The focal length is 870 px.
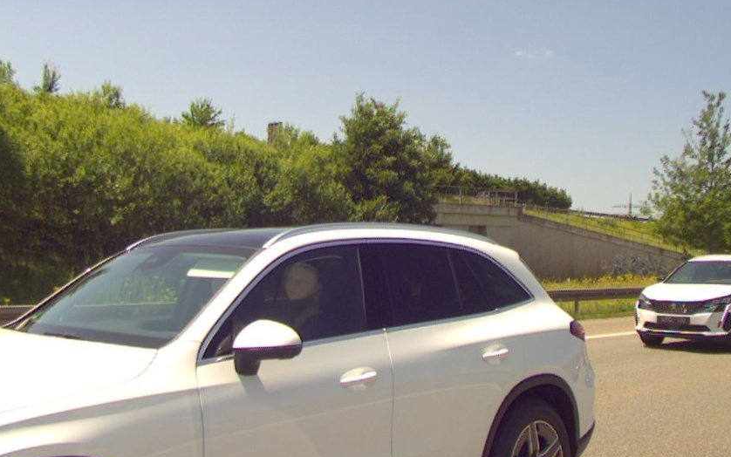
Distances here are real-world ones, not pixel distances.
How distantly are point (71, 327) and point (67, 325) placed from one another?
65 mm

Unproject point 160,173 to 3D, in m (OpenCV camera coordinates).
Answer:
(-5.87, -1.51, 24.21)

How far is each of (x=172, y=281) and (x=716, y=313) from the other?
1237 centimetres

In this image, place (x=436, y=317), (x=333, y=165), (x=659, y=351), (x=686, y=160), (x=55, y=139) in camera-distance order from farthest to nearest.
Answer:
(x=686, y=160)
(x=333, y=165)
(x=55, y=139)
(x=659, y=351)
(x=436, y=317)

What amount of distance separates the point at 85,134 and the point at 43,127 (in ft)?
9.12

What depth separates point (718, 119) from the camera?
48.5 m

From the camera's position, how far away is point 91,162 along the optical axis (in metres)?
23.7

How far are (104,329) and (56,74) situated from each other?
31.8 m

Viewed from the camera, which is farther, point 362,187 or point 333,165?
point 362,187

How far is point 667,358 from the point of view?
13.6 m

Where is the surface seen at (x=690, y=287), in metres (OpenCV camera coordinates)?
(5.54, 0.98, 15.54)

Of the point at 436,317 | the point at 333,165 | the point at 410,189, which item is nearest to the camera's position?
the point at 436,317

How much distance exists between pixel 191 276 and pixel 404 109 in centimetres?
2912

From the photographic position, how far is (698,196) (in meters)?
47.9

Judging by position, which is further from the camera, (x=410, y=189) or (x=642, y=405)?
(x=410, y=189)

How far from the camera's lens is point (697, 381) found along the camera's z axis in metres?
10.8

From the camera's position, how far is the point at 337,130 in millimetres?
33201

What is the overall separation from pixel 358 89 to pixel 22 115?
1247cm

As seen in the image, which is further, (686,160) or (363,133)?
(686,160)

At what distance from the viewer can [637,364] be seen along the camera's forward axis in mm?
12555

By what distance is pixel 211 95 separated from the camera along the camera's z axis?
73.8 m

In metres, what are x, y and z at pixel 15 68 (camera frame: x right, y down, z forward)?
(-14.12, -6.21, 33.84)

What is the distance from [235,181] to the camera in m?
26.5
